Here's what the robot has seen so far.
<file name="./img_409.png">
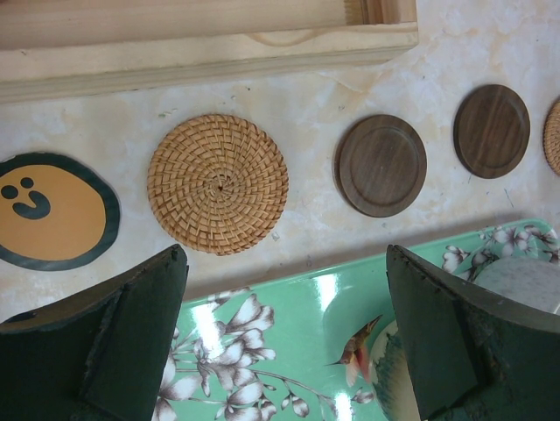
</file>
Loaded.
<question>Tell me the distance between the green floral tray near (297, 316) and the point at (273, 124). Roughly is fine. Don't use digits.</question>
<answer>one hundred sixty-three millimetres</answer>
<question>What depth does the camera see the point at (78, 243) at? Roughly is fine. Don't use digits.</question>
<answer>two hundred forty-three millimetres</answer>
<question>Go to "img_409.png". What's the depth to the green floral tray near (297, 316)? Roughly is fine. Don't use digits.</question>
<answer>two hundred ninety-five millimetres</answer>
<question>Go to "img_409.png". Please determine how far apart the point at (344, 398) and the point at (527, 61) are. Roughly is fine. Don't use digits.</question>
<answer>three hundred seventy-six millimetres</answer>
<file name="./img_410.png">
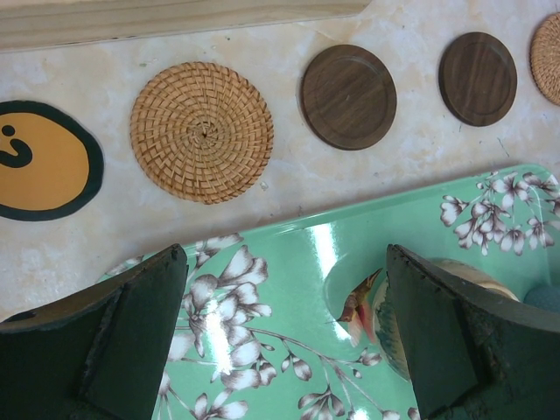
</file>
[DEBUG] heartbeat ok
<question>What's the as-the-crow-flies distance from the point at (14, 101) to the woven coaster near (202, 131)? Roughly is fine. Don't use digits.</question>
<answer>one hundred twenty-six millimetres</answer>
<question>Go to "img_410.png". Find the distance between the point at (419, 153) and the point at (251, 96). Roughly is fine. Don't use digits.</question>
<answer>one hundred sixty-four millimetres</answer>
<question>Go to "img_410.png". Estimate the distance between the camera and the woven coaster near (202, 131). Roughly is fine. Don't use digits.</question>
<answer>two hundred sixty-one millimetres</answer>
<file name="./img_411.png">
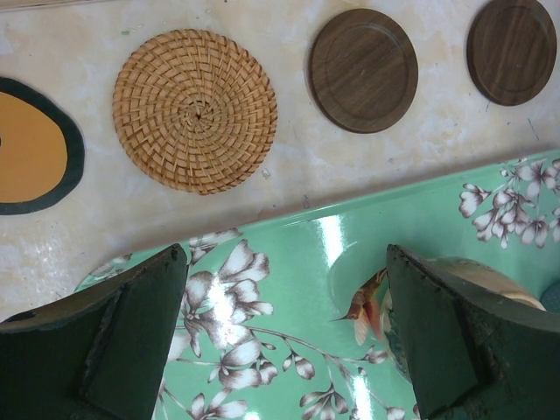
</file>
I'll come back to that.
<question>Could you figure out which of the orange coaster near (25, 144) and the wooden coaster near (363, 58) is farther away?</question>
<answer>the wooden coaster</answer>
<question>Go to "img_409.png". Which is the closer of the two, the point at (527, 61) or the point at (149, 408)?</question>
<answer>the point at (149, 408)</answer>
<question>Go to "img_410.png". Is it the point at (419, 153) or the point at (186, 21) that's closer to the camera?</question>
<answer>the point at (186, 21)</answer>
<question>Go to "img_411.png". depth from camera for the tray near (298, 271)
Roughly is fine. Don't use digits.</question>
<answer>two hundred sixty-two millimetres</answer>
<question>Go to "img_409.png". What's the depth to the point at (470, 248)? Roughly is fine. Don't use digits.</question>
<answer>three hundred forty millimetres</answer>
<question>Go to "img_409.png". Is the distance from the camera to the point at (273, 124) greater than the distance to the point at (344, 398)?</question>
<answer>no</answer>
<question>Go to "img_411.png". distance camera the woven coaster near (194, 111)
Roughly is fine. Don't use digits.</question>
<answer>two hundred twenty-eight millimetres</answer>
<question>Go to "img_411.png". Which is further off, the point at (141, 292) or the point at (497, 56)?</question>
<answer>the point at (497, 56)</answer>
